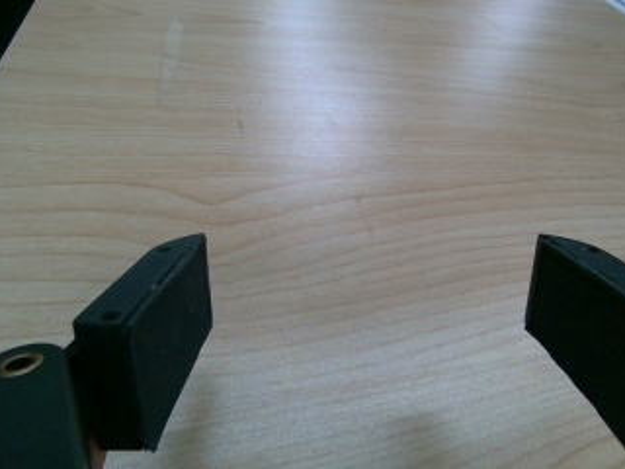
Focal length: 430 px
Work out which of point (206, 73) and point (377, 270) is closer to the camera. point (377, 270)
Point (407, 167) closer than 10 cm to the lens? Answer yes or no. no
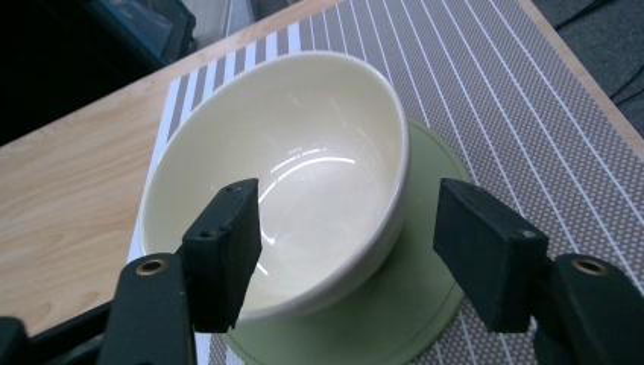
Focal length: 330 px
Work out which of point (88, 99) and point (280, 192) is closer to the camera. point (280, 192)
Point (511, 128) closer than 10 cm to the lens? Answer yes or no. no
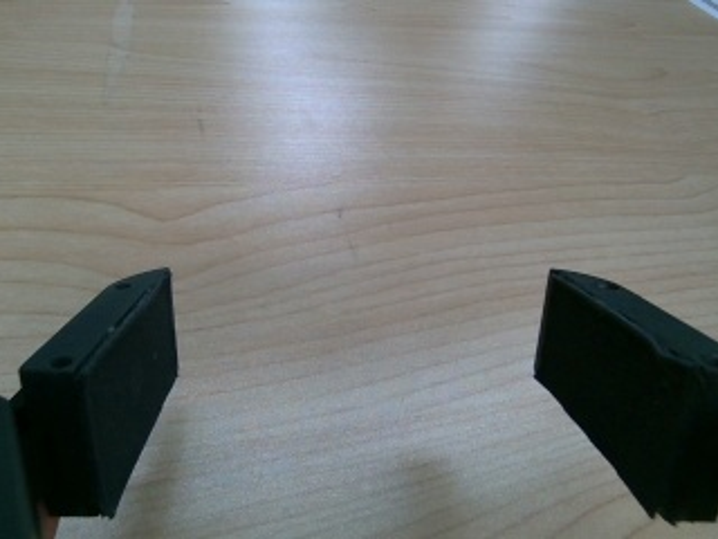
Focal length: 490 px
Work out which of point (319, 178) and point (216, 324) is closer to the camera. point (216, 324)
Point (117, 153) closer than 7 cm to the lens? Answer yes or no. no
